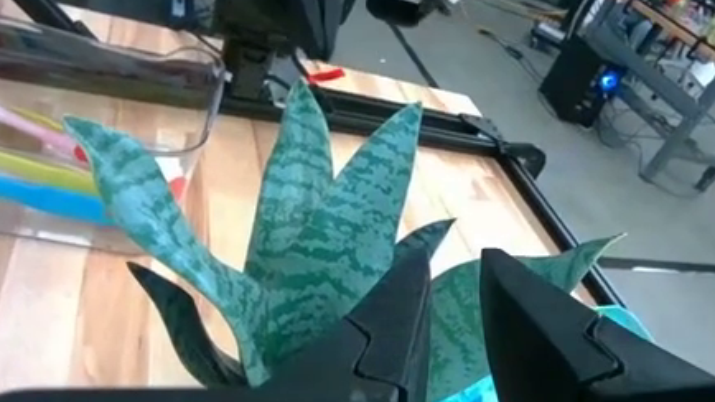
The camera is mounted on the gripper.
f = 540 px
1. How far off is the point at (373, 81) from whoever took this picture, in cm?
It's about 80.7 cm away.
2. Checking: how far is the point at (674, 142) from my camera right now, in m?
3.047 m.
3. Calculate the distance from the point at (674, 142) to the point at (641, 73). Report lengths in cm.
Best guess: 50.7 cm.
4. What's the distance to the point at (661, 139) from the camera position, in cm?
The depth is 350.6 cm.
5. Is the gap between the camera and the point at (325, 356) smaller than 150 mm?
Yep
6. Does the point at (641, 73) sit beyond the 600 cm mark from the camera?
Nope
